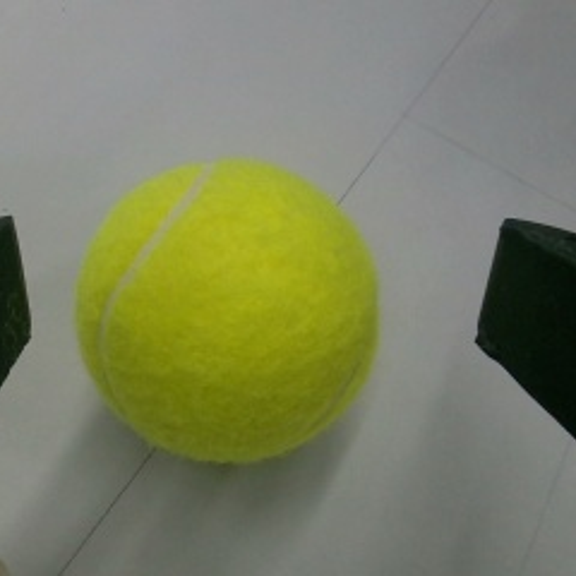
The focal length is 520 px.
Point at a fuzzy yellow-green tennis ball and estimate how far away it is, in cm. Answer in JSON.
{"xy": [226, 289], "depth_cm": 8.6}
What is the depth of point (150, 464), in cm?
13.3
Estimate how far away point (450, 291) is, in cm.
16.2
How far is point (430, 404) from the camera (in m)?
0.15
